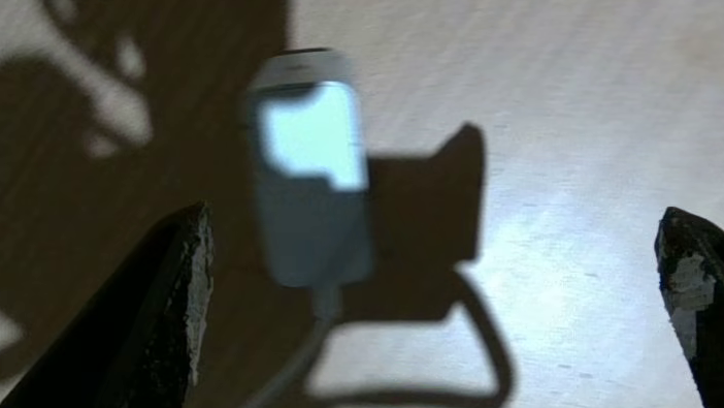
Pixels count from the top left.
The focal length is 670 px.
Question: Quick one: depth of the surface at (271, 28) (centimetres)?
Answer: Roughly 22.9 cm

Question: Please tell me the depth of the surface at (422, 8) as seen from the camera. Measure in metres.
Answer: Roughly 0.225 m

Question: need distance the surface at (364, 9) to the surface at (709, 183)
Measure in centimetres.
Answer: Roughly 12.9 cm

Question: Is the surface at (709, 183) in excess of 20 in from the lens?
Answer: No

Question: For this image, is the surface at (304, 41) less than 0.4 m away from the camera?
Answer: Yes

